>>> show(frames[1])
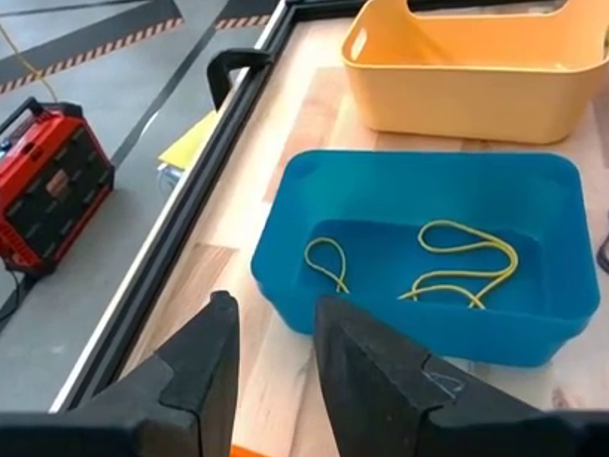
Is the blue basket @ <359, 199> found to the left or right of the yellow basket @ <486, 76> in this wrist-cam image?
left
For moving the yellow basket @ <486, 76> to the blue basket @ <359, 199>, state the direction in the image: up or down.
down
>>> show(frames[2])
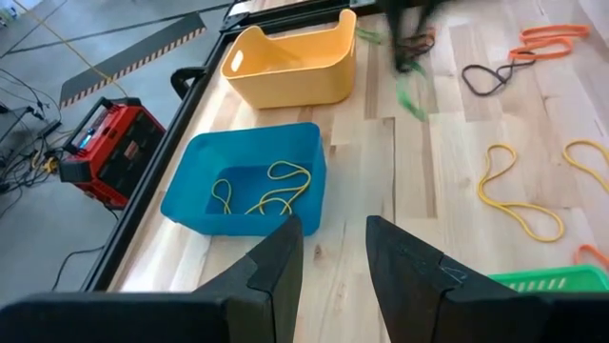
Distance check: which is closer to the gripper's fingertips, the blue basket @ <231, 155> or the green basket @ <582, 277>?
green basket
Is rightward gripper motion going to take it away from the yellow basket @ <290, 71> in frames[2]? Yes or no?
Yes.
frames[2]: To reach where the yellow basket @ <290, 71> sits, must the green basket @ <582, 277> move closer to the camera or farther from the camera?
farther
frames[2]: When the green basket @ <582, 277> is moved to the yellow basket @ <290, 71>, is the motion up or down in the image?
up
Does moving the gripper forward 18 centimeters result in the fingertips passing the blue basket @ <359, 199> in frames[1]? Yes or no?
No.
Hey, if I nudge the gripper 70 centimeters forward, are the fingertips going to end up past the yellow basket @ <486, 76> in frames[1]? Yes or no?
Yes.
